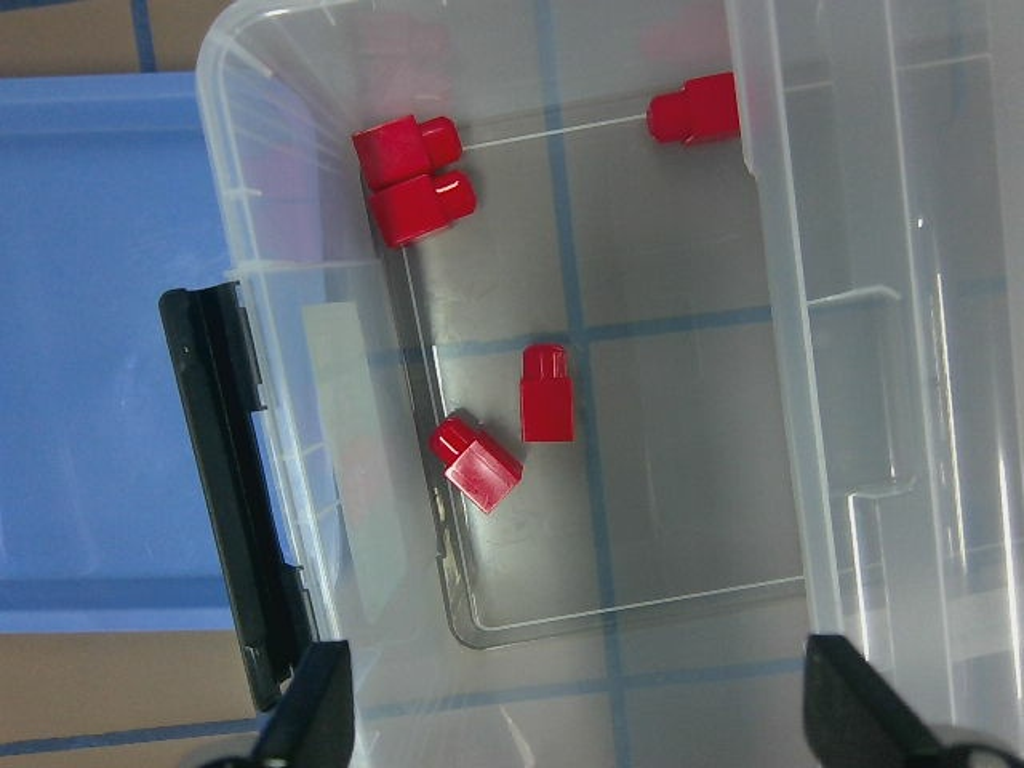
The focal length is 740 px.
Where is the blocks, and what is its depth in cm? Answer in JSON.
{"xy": [544, 392], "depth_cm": 43.4}
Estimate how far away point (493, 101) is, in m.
0.419
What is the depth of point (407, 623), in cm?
40.5
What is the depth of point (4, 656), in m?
0.494
